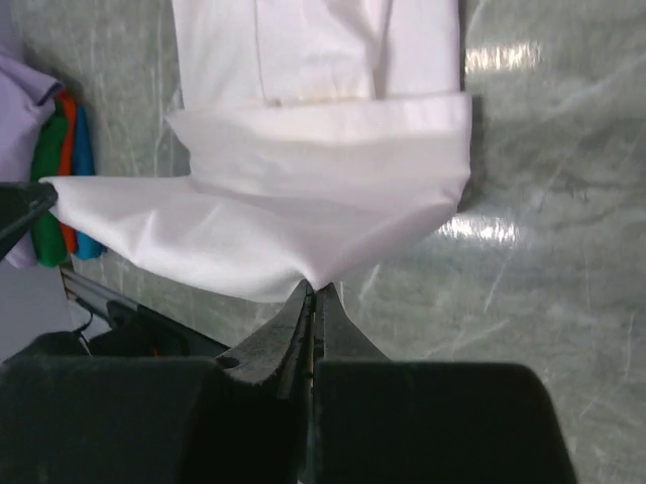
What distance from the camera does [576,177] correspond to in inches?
7.78

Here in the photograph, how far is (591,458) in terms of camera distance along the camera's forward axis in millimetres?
228

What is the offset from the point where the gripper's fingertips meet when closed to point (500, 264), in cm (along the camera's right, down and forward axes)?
(10.5, -0.4, 8.3)

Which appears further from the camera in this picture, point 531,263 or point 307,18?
point 307,18

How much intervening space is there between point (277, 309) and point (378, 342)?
0.358ft

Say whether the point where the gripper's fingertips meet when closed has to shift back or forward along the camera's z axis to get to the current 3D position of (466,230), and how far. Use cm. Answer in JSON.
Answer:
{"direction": "forward", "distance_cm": 9.0}

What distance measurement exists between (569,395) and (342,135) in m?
0.210

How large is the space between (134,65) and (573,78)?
1.326 feet

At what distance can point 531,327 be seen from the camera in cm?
23.1

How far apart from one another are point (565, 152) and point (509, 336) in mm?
111

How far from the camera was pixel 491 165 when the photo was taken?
0.221 meters

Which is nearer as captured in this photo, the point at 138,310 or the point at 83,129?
the point at 83,129

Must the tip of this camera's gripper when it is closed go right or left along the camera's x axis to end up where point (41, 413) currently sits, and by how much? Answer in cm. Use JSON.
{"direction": "left", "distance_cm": 1.8}

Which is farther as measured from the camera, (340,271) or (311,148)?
(311,148)

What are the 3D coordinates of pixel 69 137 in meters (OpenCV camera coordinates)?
(-0.333, -0.130, 0.499)

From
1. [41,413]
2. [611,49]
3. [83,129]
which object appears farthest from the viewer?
[83,129]

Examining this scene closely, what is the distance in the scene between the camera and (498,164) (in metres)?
0.219

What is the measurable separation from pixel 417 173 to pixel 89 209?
0.678 ft

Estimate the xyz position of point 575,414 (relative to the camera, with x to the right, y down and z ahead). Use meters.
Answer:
(0.142, 0.102, 0.228)

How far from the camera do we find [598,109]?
18.5 centimetres

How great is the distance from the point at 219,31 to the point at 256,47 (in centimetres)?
4.5

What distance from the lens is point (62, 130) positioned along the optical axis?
0.489 metres

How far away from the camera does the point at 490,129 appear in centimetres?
21.7

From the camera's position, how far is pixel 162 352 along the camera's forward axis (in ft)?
1.728

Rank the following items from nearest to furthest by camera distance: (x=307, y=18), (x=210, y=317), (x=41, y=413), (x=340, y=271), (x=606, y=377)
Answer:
(x=41, y=413) → (x=340, y=271) → (x=606, y=377) → (x=307, y=18) → (x=210, y=317)

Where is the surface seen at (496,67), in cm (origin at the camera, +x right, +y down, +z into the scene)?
(8.7, -9.1, 20.7)

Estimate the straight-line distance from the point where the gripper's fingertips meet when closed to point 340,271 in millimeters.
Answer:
13
